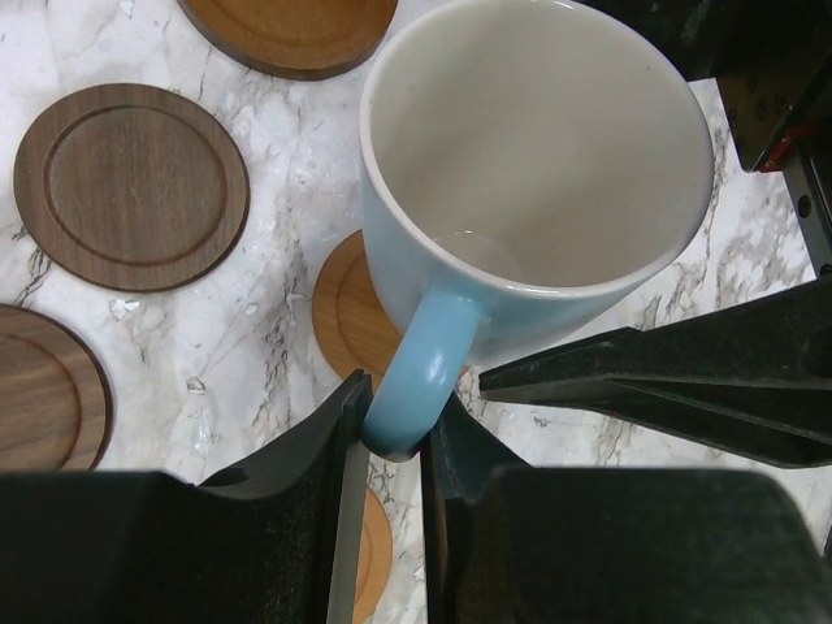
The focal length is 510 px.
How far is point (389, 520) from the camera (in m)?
0.248
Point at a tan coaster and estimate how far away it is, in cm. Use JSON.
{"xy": [356, 337], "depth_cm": 24.4}
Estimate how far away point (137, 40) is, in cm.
22.3
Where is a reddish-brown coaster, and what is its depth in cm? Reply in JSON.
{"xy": [299, 39], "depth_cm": 23.7}
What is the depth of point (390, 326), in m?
0.249
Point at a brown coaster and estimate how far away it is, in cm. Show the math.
Position in the image: (131, 178)
Endpoints: (131, 85), (131, 290)
Apparent span = 290 - 85 = 205 px
Physical span ≈ 8.8 cm
Distance = focal length × physical span / apparent span = 510 × 8.8 / 205 = 21.9 cm
